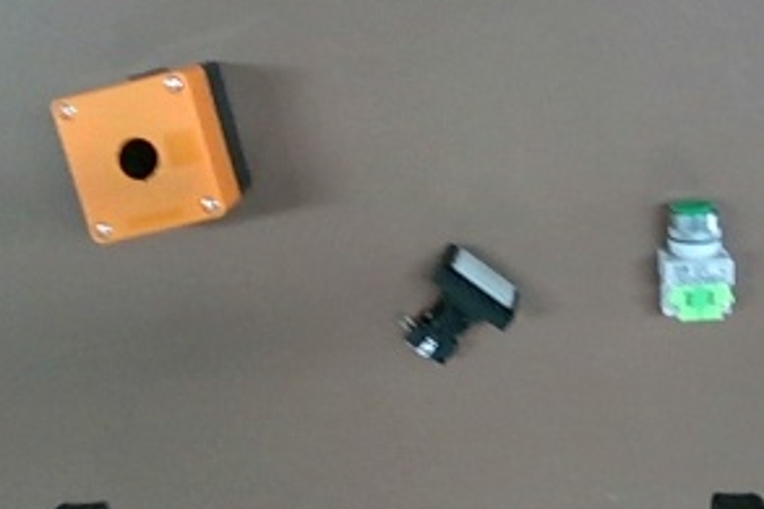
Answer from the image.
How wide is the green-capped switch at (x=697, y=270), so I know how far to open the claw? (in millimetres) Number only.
40
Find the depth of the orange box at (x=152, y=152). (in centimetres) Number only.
51.7
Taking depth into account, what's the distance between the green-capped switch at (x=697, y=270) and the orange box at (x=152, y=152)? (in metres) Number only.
0.296
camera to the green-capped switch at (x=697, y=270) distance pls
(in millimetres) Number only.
554
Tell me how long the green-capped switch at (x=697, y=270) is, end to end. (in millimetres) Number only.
68
